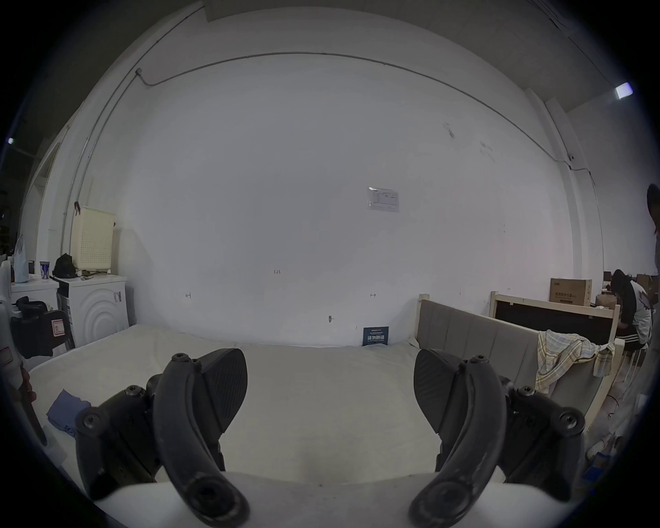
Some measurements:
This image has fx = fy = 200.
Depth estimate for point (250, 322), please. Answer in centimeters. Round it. Around 115 cm.
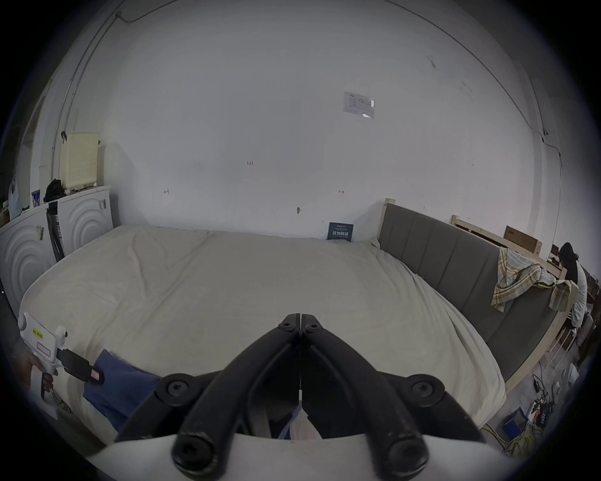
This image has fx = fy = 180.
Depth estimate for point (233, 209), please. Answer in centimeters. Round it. Around 113 cm.
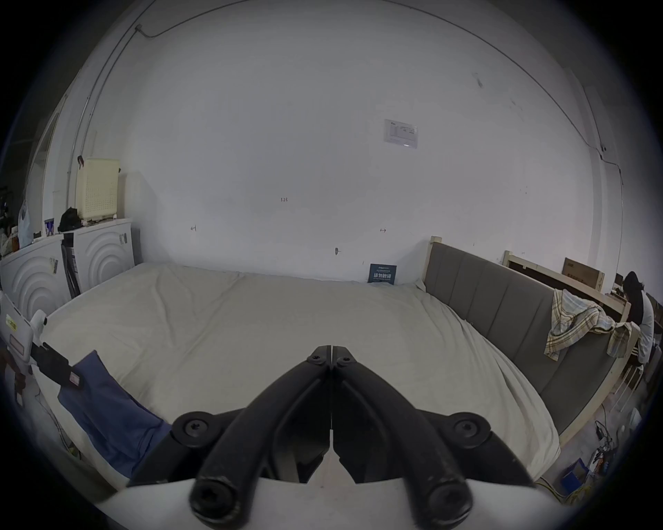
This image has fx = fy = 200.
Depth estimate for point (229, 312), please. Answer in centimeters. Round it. Around 69 cm.
